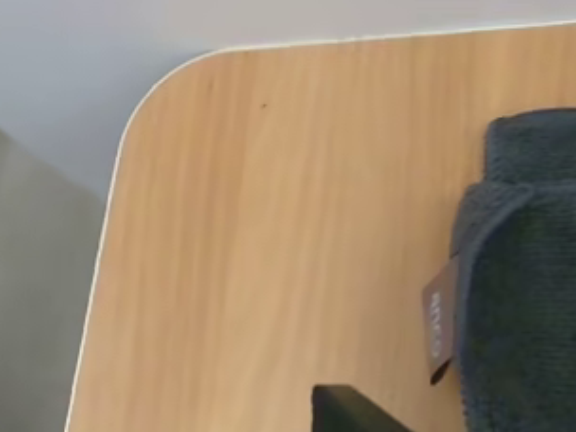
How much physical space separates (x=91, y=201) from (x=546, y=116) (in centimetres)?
95.8

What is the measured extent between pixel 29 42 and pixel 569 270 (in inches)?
9.18

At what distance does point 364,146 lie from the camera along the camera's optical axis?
27.8 cm

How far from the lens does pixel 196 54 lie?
1.035 ft

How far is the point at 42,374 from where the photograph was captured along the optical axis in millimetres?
1055

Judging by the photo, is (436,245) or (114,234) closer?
(436,245)

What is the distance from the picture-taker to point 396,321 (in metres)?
0.25

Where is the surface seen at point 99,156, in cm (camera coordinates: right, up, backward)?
(-11.4, 3.6, -43.5)

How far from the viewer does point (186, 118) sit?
0.30 metres

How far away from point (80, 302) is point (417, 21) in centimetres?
89.4

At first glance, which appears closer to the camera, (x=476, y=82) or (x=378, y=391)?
(x=378, y=391)

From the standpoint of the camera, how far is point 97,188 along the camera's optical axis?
48.8cm

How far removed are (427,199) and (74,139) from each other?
22.7 centimetres

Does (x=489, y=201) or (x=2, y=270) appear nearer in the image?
(x=489, y=201)

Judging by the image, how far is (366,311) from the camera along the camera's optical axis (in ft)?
0.84

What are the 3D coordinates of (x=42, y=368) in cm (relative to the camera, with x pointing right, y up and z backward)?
(-36.6, -22.9, -105.7)

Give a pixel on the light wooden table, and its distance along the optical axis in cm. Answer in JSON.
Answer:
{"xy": [226, 355], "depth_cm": 26.4}

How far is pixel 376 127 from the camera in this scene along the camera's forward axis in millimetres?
280
